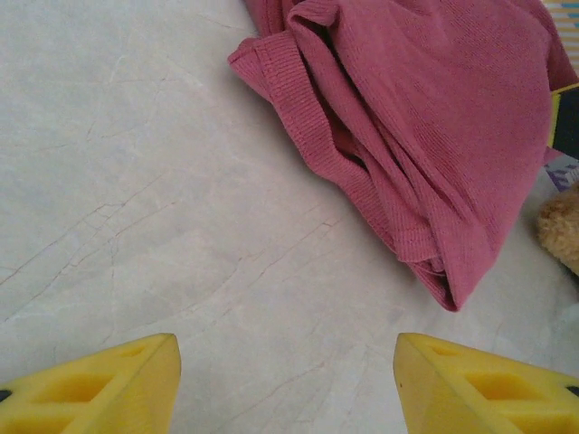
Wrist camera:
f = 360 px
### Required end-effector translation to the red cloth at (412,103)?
It's 6.5 centimetres to the right, 4.6 centimetres up and 11.8 centimetres forward.

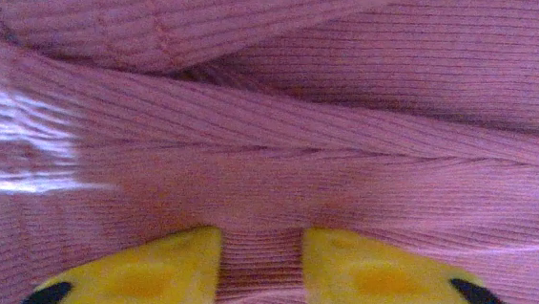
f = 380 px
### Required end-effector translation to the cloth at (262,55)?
It's 0.0 centimetres to the right, 4.9 centimetres up and 0.2 centimetres back.

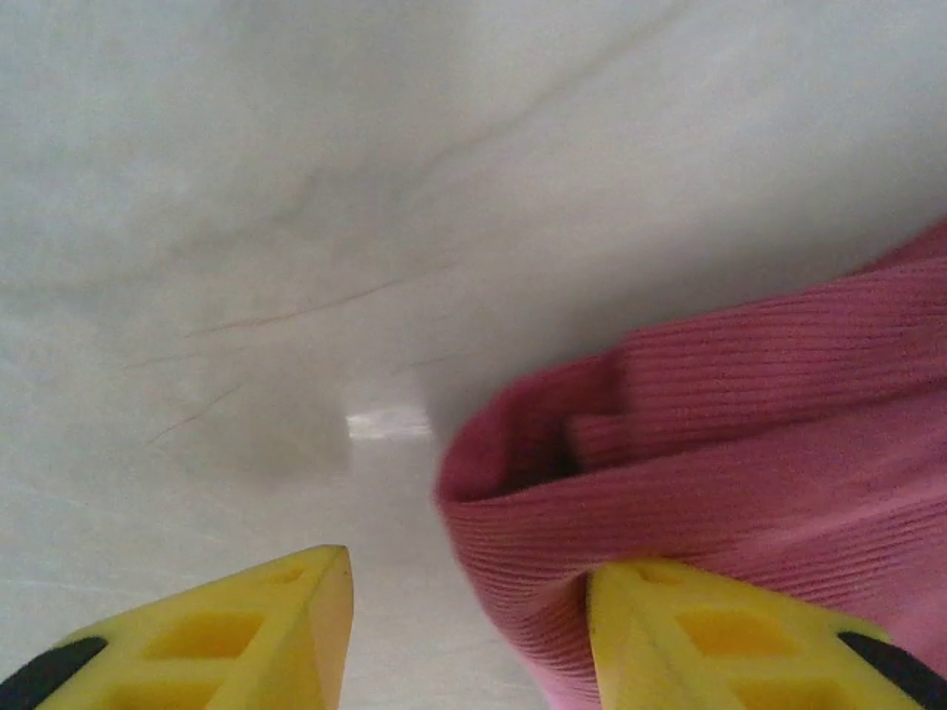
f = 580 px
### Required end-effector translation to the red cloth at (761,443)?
It's 4.2 centimetres to the right, 2.4 centimetres up and 0.2 centimetres forward.

